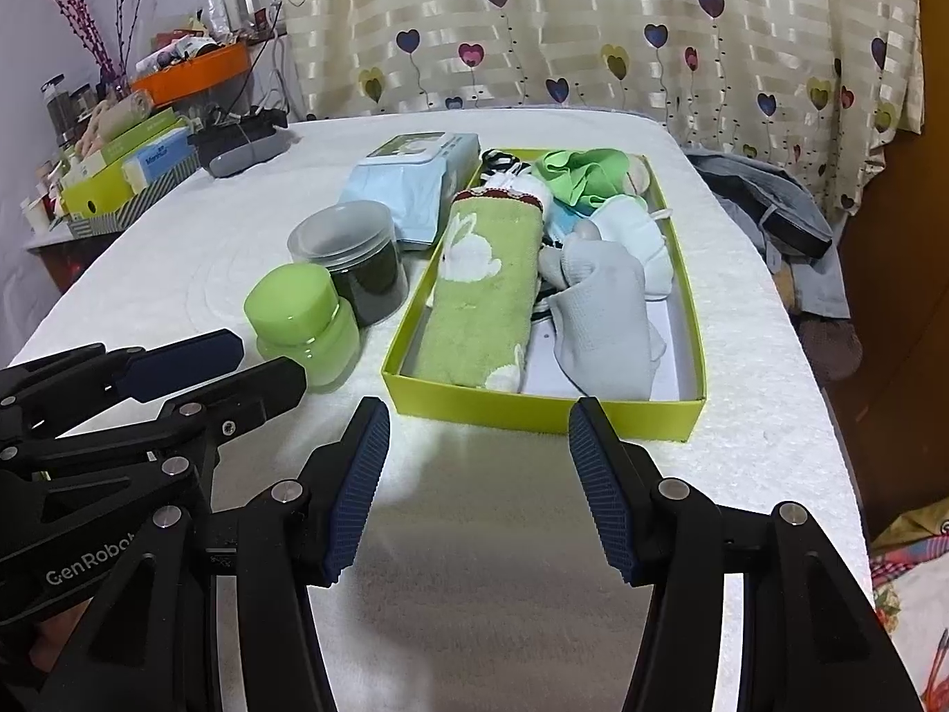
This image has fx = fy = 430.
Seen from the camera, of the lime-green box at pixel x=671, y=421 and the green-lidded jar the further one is the green-lidded jar.
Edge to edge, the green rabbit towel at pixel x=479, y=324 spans 5.3 cm.
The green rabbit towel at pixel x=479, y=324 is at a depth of 20.0 cm.
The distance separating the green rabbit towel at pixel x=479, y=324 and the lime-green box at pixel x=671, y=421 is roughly 10.1 cm.
